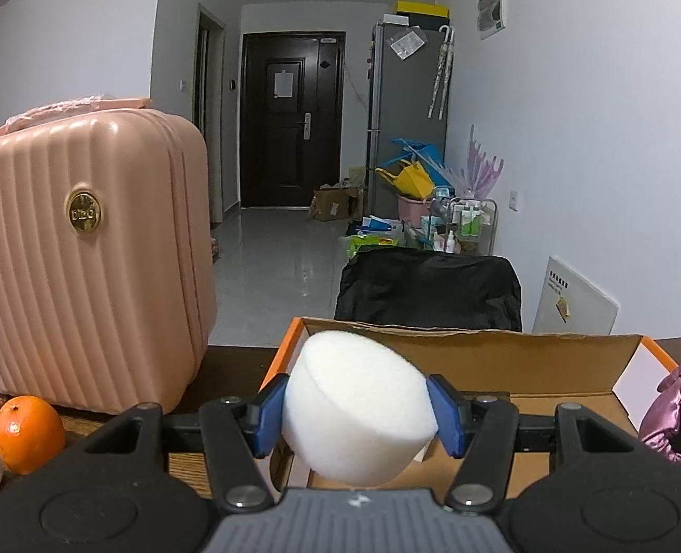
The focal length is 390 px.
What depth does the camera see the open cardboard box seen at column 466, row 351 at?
It's 0.31 m away.
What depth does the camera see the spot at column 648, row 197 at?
It's 0.75 m away.
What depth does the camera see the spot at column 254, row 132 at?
It's 4.25 m away.
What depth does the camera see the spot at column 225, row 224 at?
It's 3.81 m away.
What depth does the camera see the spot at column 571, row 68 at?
It's 1.03 m away.
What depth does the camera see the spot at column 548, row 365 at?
It's 0.30 m away.
